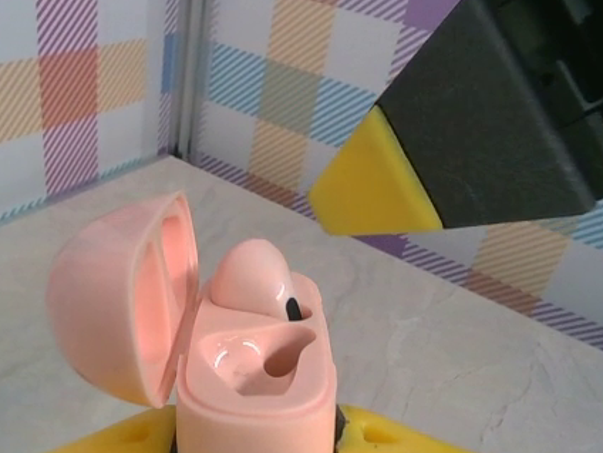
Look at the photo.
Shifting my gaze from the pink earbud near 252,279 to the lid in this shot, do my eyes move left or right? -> left
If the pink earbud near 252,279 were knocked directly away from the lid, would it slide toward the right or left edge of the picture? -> right
